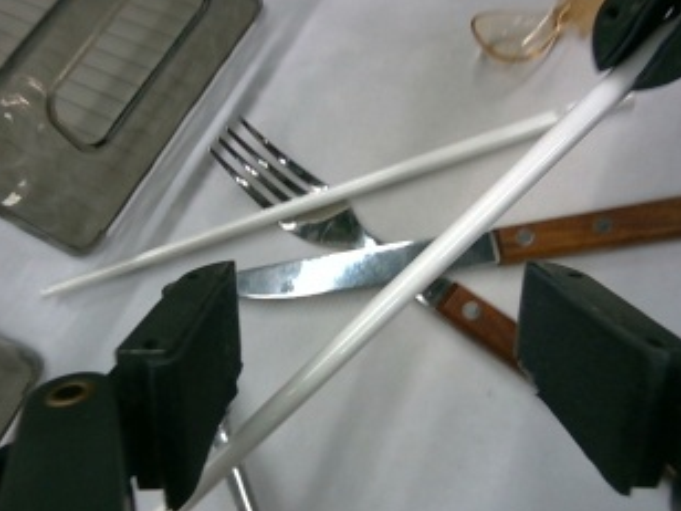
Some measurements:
- camera range to the surface at (149,388) (m): 0.066
- estimated 3D distance, the surface at (96,105) to the knife at (538,235) (m): 0.161
- farther from camera (the surface at (343,481) vs the surface at (71,332)): surface at (71,332)
- the surface at (96,105) camera depth (m): 0.166
